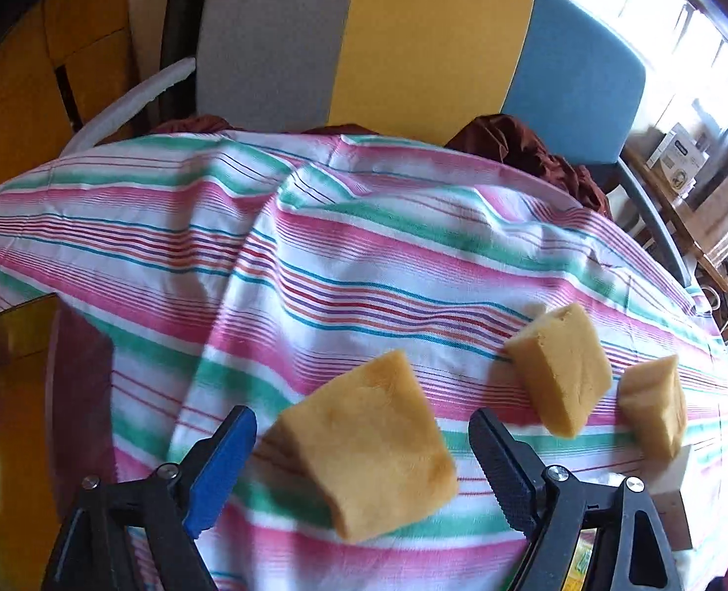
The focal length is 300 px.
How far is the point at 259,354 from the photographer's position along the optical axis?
0.436 ft

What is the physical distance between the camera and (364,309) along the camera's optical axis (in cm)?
17.1

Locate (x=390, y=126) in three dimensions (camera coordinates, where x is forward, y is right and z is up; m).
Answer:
(0.633, 0.062, 0.402)

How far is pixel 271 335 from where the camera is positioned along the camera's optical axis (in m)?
0.141

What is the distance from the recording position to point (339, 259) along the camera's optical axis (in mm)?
189

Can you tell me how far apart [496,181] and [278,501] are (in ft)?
1.008

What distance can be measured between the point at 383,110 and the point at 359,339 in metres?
0.637

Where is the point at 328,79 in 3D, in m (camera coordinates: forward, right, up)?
(0.560, -0.077, 0.499)

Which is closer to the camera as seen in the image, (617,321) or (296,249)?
(296,249)

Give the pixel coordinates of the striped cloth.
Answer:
(315, 256)

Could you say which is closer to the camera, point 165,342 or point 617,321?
point 165,342

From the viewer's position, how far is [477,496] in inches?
4.83

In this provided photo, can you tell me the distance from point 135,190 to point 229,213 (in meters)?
0.123

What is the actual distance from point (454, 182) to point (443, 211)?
0.300ft

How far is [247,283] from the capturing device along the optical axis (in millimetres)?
148

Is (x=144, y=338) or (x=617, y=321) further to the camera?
(x=617, y=321)

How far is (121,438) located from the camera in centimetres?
10.7

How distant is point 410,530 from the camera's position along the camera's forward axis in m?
0.110
